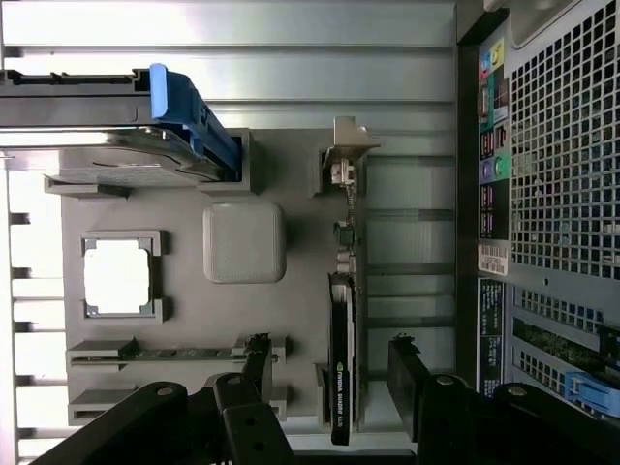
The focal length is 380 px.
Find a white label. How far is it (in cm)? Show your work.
Location: (491, 256)
Edge pixels: (491, 272), (493, 245)
Size in the image = √((493 − 491)² + (272 − 245)²) = 27 px
Physical size ≈ 1.8 cm
Depth = focal length × physical size / size in the image = 380 × 1.8 / 27 = 25.3 cm
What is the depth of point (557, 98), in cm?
18.5
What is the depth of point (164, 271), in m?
0.272
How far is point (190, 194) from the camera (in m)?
0.270
